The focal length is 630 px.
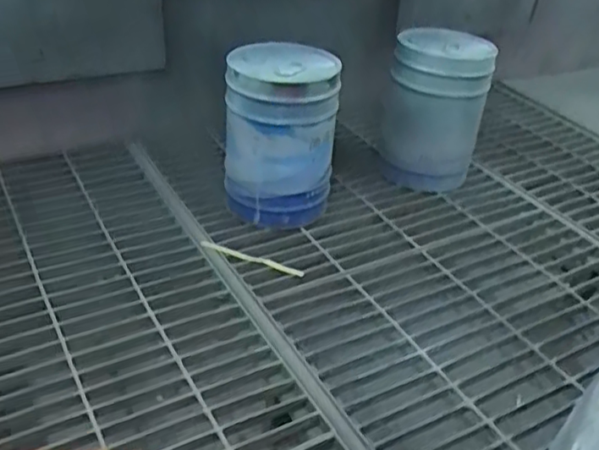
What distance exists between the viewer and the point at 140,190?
1618mm

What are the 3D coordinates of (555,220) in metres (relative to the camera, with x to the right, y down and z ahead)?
(0.680, -0.012, 1.680)

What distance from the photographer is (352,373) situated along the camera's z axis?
1.192 metres

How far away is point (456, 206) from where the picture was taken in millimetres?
1662

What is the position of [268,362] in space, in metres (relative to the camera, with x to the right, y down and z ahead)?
(-0.058, 0.257, 1.184)

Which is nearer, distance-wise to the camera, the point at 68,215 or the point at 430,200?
the point at 68,215

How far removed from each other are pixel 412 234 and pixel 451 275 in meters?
0.165

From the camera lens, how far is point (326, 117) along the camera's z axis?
1.462 metres

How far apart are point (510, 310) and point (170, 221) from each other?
834mm

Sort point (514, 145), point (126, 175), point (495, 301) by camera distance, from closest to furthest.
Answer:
point (495, 301) → point (126, 175) → point (514, 145)

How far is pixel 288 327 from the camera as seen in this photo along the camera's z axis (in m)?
1.280

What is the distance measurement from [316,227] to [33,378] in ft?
2.371

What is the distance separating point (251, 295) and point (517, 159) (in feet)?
3.321

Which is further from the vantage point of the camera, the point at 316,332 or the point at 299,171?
the point at 299,171

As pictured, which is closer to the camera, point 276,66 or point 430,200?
point 276,66

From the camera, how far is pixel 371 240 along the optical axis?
4.972ft

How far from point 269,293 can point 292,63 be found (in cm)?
52.5

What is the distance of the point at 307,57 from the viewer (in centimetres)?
145.5

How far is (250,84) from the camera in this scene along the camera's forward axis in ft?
4.555

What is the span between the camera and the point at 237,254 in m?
1.414

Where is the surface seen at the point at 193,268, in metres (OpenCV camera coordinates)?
(-0.231, 0.095, 1.373)

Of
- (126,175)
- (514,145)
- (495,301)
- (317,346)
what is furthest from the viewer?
(514,145)

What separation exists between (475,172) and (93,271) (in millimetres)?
1060
